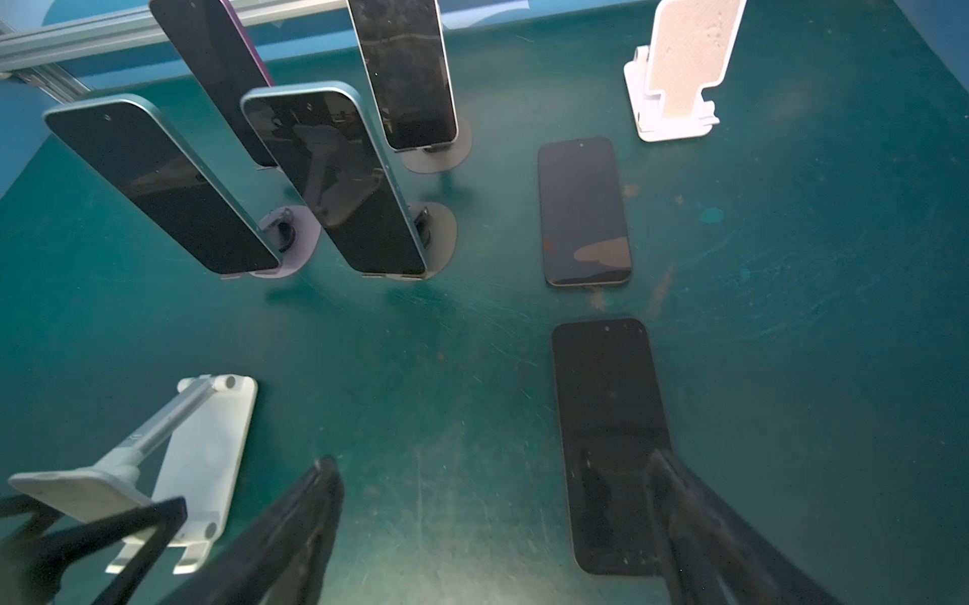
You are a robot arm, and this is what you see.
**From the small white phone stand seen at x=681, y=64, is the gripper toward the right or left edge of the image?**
Left.

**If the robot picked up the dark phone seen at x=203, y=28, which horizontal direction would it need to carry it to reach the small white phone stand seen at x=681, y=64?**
Right.

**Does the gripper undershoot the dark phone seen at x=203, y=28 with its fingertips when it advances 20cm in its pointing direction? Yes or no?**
Yes.

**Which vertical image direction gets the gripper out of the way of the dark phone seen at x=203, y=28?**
Down.

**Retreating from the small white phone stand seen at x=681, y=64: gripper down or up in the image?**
Down.

